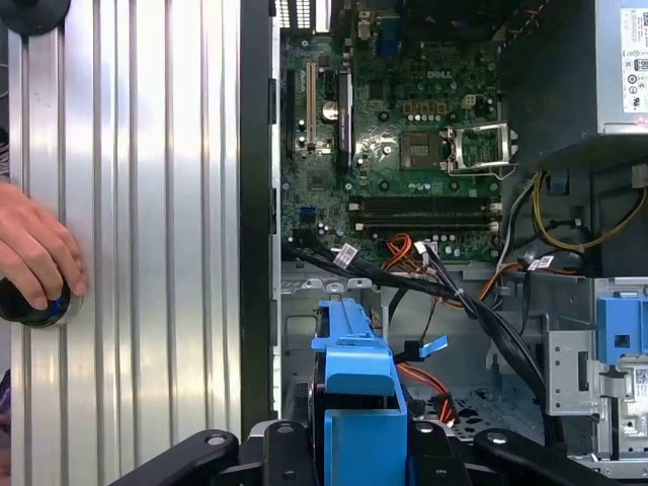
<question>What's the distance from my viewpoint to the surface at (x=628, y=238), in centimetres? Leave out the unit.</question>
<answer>39.6</answer>
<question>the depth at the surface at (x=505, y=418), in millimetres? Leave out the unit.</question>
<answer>374</answer>
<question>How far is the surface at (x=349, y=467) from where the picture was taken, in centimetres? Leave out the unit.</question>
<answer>10.3</answer>
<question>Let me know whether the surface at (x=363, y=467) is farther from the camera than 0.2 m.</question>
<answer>no</answer>
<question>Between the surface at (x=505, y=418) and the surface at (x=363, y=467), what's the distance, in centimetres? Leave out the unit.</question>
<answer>33.2</answer>
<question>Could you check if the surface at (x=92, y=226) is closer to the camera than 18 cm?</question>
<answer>no</answer>
